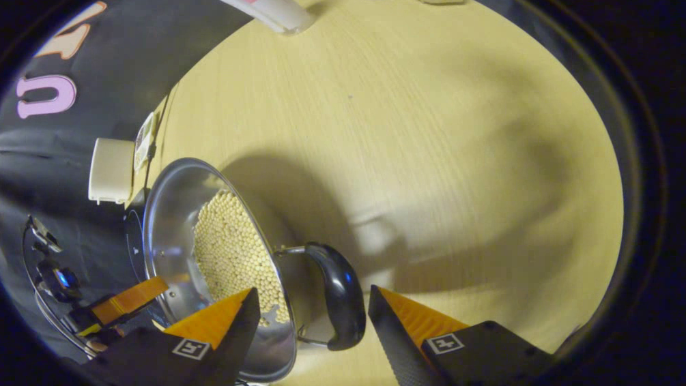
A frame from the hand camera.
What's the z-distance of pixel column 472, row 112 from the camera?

147 mm

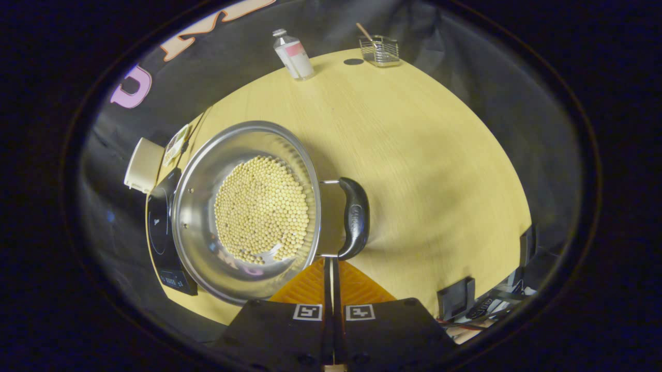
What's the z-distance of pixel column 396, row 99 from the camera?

251 mm

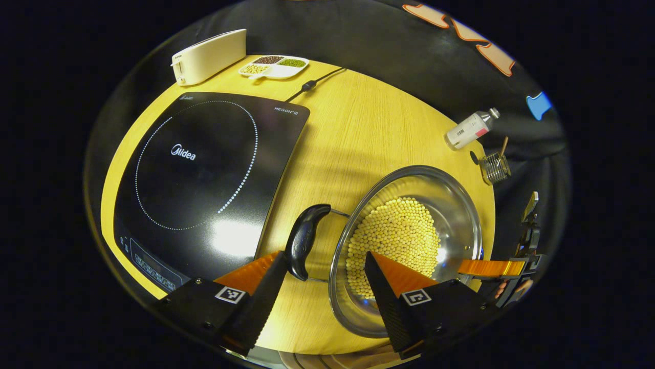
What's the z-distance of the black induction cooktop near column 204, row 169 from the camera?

145 mm

